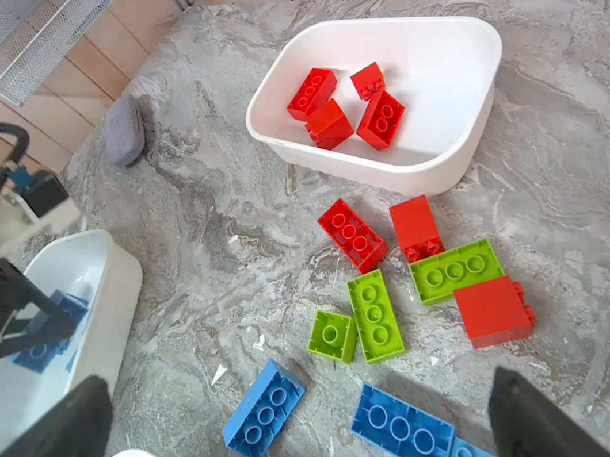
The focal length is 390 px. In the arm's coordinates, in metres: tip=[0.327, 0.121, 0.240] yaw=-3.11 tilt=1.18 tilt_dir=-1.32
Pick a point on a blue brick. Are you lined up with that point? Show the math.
Blue brick: pixel (257, 421)
Going straight down, the gripper lands at: (441, 453)
Error right in the picture ~ -0.134 m
Error up in the picture ~ 0.024 m
Picture right, in the arm's axes = (cos(yaw), sin(yaw)) = (cos(-3.11), sin(-3.11)) = (-1.000, -0.032)
Picture up, in the arm's axes = (-sin(yaw), cos(yaw)) = (0.032, -1.000)
Move = error right * picture right + error up * picture up = -0.134 * (-1.000, -0.032) + 0.024 * (0.032, -1.000) = (0.135, -0.020) m
Goal = tip + move = (0.327, 0.121) + (0.135, -0.020) = (0.462, 0.101) m
Distance to move = sqrt(0.135**2 + (-0.020)**2) = 0.136 m
Lined up (within 0.02 m)? 0.136 >= 0.02, so no
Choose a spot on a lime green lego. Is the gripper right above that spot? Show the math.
Lime green lego: pixel (468, 265)
Going straight down, the gripper lands at: (441, 453)
Error right in the picture ~ 0.045 m
Error up in the picture ~ 0.111 m
Picture right, in the arm's axes = (cos(yaw), sin(yaw)) = (cos(-3.11), sin(-3.11)) = (-1.000, -0.032)
Picture up, in the arm's axes = (-sin(yaw), cos(yaw)) = (0.032, -1.000)
Move = error right * picture right + error up * picture up = 0.045 * (-1.000, -0.032) + 0.111 * (0.032, -1.000) = (-0.041, -0.112) m
Goal = tip + move = (0.327, 0.121) + (-0.041, -0.112) = (0.286, 0.009) m
Distance to move = sqrt((-0.041)**2 + (-0.112)**2) = 0.119 m
Lined up (within 0.02 m)? 0.119 >= 0.02, so no
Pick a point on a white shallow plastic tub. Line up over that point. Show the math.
White shallow plastic tub: pixel (437, 57)
Going straight down, the gripper lands at: (441, 453)
Error right in the picture ~ 0.072 m
Error up in the picture ~ 0.316 m
Picture right, in the arm's axes = (cos(yaw), sin(yaw)) = (cos(-3.11), sin(-3.11)) = (-1.000, -0.032)
Picture up, in the arm's axes = (-sin(yaw), cos(yaw)) = (0.032, -1.000)
Move = error right * picture right + error up * picture up = 0.072 * (-1.000, -0.032) + 0.316 * (0.032, -1.000) = (-0.062, -0.318) m
Goal = tip + move = (0.327, 0.121) + (-0.062, -0.318) = (0.265, -0.197) m
Distance to move = sqrt((-0.062)**2 + (-0.318)**2) = 0.324 m
Lined up to begin with (within 0.02 m)? 0.324 >= 0.02, so no
